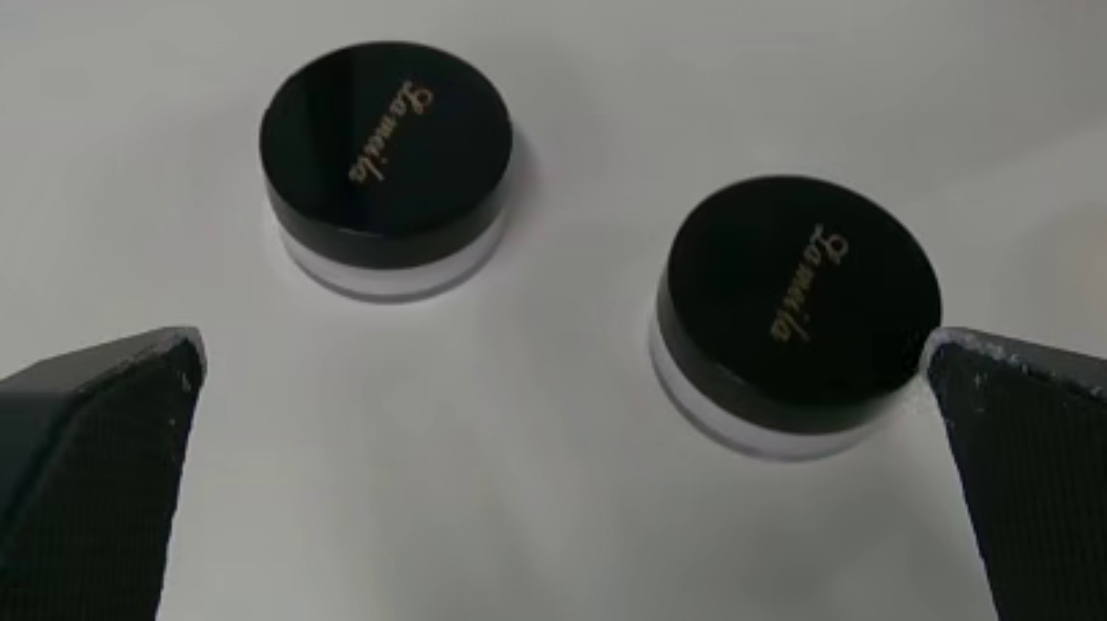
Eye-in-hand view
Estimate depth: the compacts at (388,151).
Maybe 0.217 metres.
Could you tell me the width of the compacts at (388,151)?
It's about 0.049 metres across.
